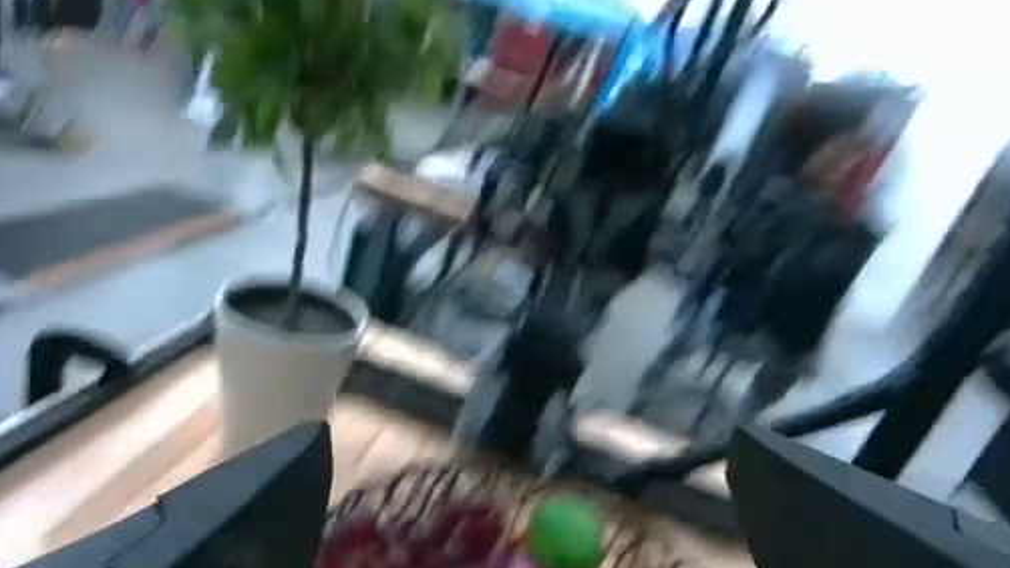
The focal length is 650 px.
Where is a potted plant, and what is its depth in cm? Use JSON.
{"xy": [326, 43], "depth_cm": 42.0}
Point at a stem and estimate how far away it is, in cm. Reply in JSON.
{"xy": [308, 144], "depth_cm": 46.8}
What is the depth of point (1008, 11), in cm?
374.1
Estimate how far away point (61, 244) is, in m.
2.663
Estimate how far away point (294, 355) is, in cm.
54.7
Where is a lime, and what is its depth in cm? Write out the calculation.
Pixel: (568, 546)
Edges: (528, 538), (602, 538)
Size in pixels = 602 − 528 = 74 px
Actual size ≈ 5.4 cm
Distance from the camera = focal length × actual size ÷ size in pixels = 650 × 5.4 ÷ 74 = 47.4 cm
